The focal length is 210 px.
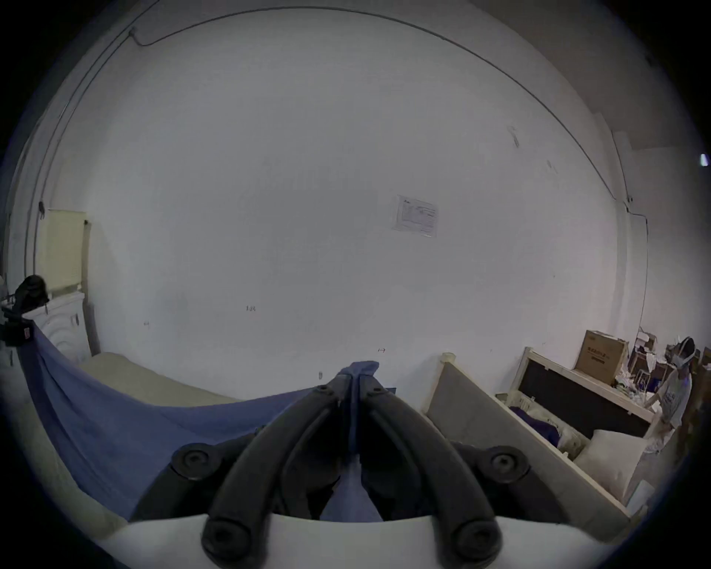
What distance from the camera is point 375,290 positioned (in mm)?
911

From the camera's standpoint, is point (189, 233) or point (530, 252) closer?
point (189, 233)

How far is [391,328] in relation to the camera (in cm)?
94.7

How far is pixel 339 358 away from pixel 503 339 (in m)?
1.033

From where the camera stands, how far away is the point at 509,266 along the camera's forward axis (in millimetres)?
1040

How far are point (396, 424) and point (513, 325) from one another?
1.482 meters

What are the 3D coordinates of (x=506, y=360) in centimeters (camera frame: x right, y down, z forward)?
(104.0, 51.9, 114.6)

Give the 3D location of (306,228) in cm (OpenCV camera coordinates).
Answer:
(-20.1, -23.3, 82.5)

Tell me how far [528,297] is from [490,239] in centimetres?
55.5

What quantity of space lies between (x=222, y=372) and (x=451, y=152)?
1.599 metres

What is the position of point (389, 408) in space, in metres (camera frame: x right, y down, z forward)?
(0.013, 0.048, 0.073)

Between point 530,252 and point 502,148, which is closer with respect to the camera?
point 502,148

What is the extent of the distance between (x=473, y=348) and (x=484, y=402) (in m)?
0.497

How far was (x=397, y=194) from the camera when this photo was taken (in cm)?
87.2

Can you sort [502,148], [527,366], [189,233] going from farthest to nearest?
[527,366], [502,148], [189,233]

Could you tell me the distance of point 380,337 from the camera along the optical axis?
94.4cm

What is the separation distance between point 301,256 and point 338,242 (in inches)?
6.42

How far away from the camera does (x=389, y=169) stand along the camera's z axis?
2.789ft

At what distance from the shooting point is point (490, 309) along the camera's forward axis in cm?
104.7

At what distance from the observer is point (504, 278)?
41.00 inches

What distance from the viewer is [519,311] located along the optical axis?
110.8 centimetres

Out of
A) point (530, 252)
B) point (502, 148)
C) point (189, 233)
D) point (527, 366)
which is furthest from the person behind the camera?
point (527, 366)

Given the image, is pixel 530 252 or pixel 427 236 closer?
pixel 427 236
